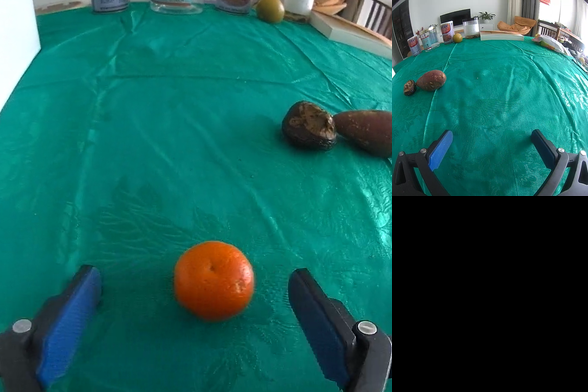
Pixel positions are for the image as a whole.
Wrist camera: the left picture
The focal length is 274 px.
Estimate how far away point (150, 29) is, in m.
0.307
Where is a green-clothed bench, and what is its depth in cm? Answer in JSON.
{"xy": [197, 124], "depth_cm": 18.9}
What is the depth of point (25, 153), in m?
0.160
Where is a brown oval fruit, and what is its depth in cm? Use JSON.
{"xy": [379, 131], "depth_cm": 17.4}
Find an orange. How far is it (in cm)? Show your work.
Pixel: (215, 280)
Endpoints: (172, 280), (254, 280)
Size in the image = 254 − 172 = 82 px
True size ≈ 3.2 cm
Depth = focal length × true size ÷ size in the image = 274 × 3.2 ÷ 82 = 10.7 cm
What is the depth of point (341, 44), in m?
0.379
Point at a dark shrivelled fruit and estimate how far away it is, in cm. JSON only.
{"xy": [310, 124], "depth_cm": 17.0}
